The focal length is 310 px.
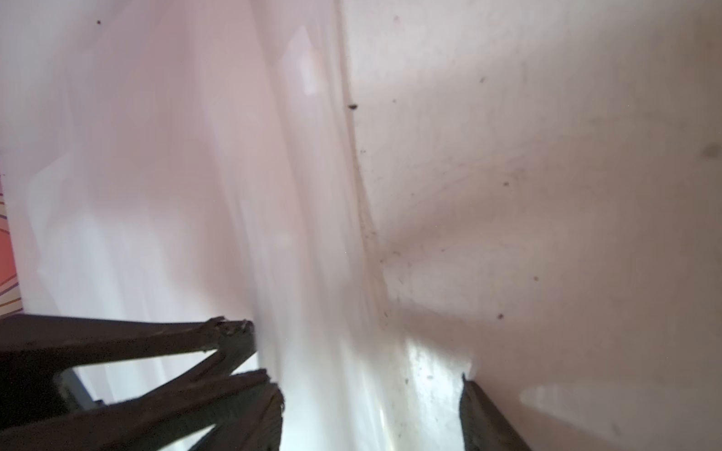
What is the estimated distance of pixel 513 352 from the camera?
0.088 metres

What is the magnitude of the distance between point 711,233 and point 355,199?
9.1cm

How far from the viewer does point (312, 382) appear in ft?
0.454

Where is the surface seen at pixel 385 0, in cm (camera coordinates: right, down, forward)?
(0.8, -6.4, 9.3)

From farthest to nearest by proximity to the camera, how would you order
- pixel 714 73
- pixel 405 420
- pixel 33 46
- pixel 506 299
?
pixel 33 46 → pixel 405 420 → pixel 506 299 → pixel 714 73

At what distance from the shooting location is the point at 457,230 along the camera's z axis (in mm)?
92

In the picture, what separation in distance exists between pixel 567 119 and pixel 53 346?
0.173 meters

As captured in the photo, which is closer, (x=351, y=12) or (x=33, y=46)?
(x=351, y=12)

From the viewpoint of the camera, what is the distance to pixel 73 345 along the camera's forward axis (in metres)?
0.113

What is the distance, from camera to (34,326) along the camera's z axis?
4.37 inches

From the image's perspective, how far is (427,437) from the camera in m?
0.107

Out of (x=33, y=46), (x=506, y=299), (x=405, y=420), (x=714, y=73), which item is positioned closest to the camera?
(x=714, y=73)

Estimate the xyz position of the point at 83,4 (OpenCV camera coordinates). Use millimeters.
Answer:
(-198, -148, 227)

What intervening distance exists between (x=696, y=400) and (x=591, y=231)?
0.133ft

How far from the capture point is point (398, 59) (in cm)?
9.3

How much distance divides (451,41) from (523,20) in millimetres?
18

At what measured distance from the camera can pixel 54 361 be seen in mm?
112

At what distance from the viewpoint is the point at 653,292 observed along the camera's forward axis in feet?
0.223

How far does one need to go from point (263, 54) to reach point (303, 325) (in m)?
0.107

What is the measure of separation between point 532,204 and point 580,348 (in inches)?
1.46

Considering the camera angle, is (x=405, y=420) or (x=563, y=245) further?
(x=405, y=420)

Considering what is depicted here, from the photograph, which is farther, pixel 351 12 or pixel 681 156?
pixel 351 12

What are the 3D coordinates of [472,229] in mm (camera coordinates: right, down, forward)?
(33, 1, 90)
